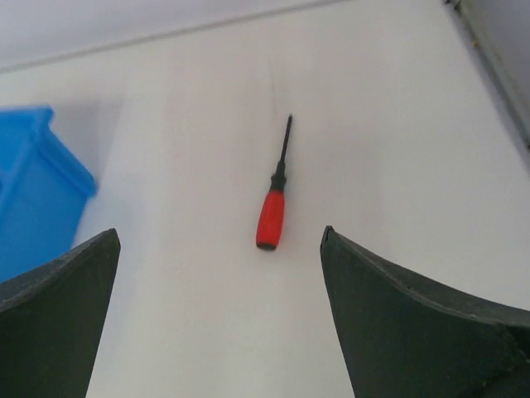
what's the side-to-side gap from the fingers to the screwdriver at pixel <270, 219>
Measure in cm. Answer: Right 5 cm
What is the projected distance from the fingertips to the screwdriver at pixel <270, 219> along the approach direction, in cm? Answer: 11 cm
